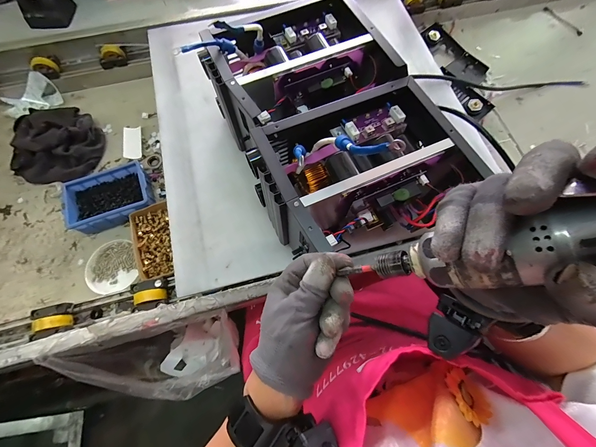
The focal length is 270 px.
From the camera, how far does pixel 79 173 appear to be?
0.56 m

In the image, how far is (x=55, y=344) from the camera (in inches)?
14.90

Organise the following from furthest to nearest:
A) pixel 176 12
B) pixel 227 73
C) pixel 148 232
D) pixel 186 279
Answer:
pixel 176 12
pixel 148 232
pixel 186 279
pixel 227 73

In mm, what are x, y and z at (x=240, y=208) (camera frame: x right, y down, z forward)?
(-96, -25, 449)

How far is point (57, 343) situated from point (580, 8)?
1.37 metres

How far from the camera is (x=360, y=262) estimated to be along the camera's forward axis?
1.371ft

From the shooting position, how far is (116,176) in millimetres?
527

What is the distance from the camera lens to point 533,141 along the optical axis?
63.9cm

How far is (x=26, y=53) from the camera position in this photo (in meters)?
0.59

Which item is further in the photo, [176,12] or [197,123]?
[176,12]

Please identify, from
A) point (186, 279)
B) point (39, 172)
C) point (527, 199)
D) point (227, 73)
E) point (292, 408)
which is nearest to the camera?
point (527, 199)

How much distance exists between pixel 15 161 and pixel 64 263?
254 millimetres

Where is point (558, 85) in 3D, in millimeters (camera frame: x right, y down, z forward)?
(623, -331, 649)

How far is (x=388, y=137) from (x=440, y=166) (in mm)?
78

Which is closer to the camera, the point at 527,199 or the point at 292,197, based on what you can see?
the point at 527,199

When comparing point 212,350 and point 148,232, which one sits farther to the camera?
point 212,350

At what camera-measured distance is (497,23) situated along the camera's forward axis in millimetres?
776

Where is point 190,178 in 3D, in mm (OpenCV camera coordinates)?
(-189, -79, 473)

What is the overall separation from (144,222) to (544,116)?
927 millimetres

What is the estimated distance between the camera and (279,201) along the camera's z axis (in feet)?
0.99

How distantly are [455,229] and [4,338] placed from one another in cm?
66.6

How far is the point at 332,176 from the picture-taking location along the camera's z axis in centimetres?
33.1

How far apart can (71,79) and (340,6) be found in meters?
0.63
